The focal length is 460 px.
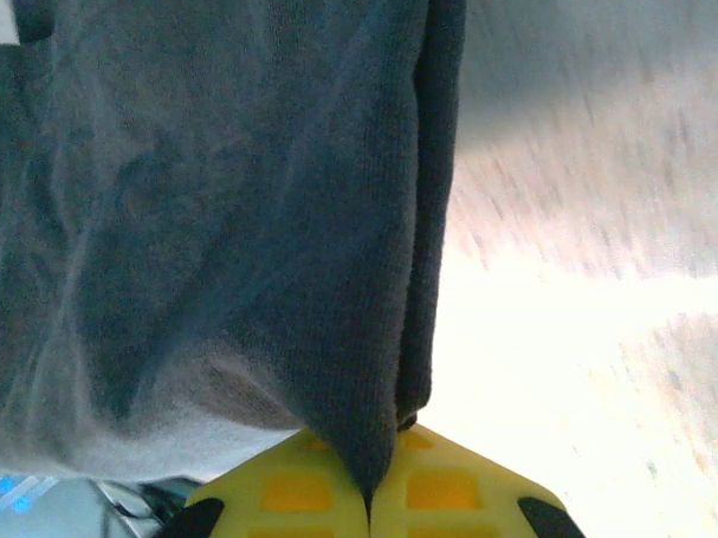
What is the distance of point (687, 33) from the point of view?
0.351 feet

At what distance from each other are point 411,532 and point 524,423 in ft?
0.497

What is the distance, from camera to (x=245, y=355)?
92 mm

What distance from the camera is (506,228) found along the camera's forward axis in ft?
0.505

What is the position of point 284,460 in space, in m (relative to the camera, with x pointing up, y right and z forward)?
(-0.031, -0.012, 0.073)

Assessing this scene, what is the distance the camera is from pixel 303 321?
8.7 centimetres

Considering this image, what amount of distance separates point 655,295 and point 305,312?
0.368 ft

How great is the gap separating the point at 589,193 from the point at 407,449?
9.8 cm

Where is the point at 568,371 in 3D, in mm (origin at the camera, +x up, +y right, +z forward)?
(-38, 77, 168)

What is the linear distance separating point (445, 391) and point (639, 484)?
0.081 metres

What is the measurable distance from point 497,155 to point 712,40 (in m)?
0.057

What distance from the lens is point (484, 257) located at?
0.164 meters

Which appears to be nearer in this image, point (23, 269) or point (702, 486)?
point (702, 486)

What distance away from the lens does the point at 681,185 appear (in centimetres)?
12.1

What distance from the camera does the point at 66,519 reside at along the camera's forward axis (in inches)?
27.33

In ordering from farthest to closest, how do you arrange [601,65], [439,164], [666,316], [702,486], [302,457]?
[702,486]
[666,316]
[601,65]
[439,164]
[302,457]

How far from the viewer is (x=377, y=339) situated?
82 mm

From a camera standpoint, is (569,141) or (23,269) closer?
(569,141)

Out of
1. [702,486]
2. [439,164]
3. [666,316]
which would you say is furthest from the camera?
[702,486]

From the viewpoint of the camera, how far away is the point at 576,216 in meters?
0.140

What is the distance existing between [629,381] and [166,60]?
196 mm

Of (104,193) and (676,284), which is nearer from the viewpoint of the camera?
(676,284)

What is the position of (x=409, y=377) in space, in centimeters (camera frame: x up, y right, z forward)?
(-2.1, 1.0, 8.9)
